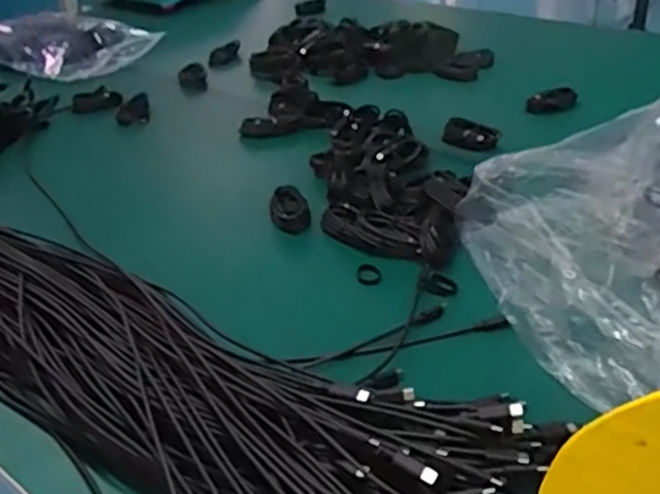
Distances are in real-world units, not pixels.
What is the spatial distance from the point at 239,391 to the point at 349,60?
0.74 metres

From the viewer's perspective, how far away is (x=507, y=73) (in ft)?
3.54

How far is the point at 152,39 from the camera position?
1279mm

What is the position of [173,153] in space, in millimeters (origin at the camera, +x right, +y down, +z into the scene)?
(-233, -139, 1082)

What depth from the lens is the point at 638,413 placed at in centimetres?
22.4

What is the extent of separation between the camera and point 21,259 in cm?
65.2

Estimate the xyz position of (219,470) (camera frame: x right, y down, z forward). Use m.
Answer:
(-0.068, 0.137, 0.446)

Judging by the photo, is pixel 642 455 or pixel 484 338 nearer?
pixel 642 455

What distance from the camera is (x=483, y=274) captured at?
0.66m

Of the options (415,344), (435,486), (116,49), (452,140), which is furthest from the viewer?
(116,49)

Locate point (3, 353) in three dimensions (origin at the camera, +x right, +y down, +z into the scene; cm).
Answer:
(-26.7, 8.8, 59.3)

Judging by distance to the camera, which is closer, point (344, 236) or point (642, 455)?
point (642, 455)

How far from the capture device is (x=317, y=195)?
0.83m

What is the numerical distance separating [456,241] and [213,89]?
571 mm

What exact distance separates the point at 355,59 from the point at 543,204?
571 millimetres

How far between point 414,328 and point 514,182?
0.549 ft

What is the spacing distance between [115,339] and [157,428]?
10.6 cm

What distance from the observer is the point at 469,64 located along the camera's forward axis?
1.12 meters

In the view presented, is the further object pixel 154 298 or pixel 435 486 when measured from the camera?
pixel 154 298

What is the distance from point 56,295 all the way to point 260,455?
0.832 feet

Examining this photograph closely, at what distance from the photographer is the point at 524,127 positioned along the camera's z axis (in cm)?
95.8

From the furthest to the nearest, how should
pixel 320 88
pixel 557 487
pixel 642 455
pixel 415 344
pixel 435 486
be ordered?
pixel 320 88 → pixel 415 344 → pixel 435 486 → pixel 557 487 → pixel 642 455

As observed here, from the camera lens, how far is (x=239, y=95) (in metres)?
1.14
